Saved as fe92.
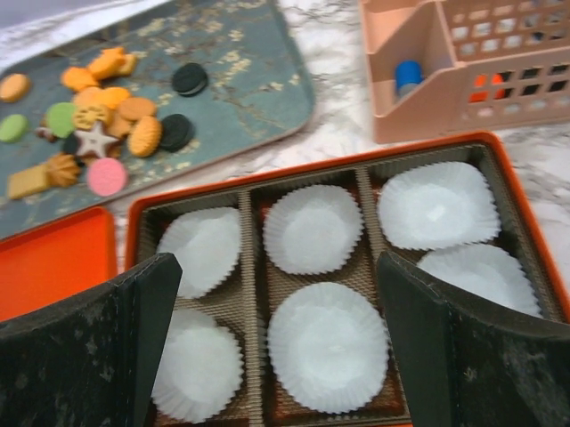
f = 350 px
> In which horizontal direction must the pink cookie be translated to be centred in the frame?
right
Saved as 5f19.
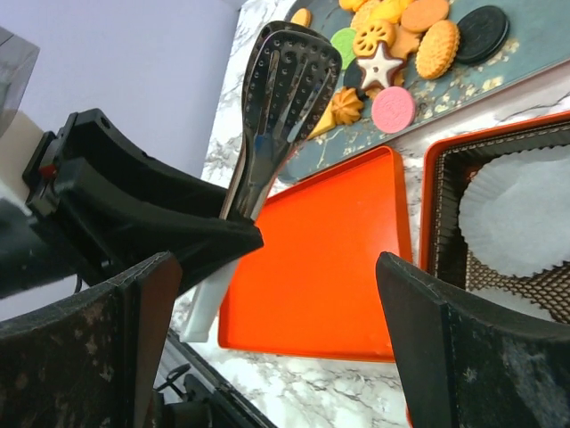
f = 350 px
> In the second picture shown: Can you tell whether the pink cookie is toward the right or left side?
right
